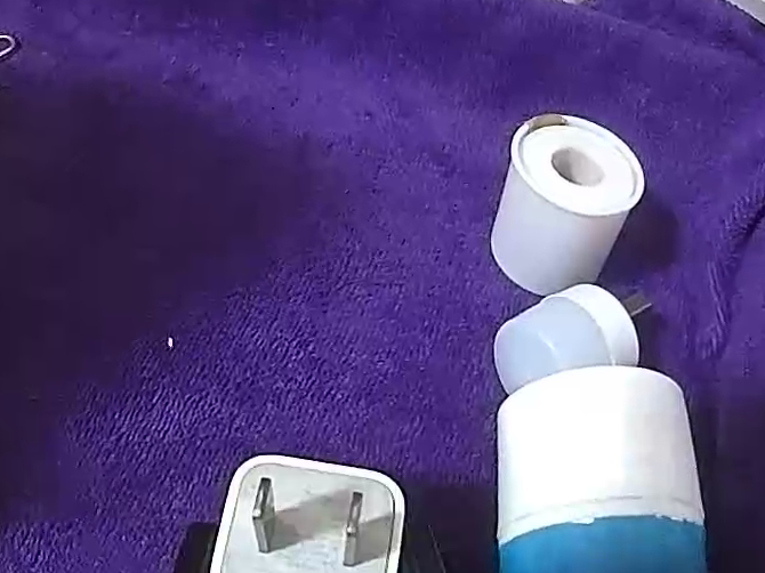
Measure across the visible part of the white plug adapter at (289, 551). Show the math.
Physical size ≈ 2.8 cm
Opposite edges: (216, 539), (398, 571)
Apparent size = √((398 − 216)² + (571 − 539)²) = 185 px
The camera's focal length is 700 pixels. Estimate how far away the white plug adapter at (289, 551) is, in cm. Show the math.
Depth = focal length × physical size / apparent size = 700 × 2.8 / 185 = 10.6 cm
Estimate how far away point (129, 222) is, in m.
0.169
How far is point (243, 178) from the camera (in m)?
0.175
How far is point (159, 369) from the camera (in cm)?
14.8
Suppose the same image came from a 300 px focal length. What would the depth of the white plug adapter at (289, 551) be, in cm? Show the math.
Depth = focal length × physical size / apparent size = 300 × 2.8 / 185 = 4.5 cm
